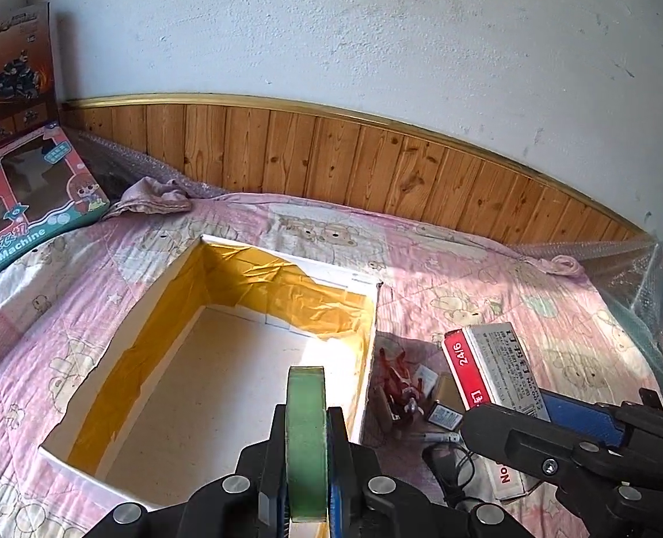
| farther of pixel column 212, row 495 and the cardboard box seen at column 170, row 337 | cardboard box seen at column 170, row 337 |
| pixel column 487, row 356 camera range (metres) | 0.122 |
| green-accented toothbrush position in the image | not in this picture |
